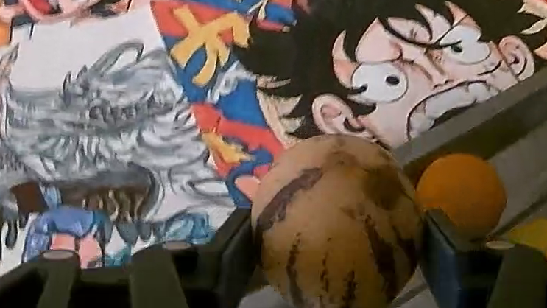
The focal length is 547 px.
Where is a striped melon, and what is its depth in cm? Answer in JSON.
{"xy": [339, 234], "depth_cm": 13.1}
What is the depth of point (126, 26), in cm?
29.0
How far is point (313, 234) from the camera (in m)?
0.131
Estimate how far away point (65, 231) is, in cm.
18.9
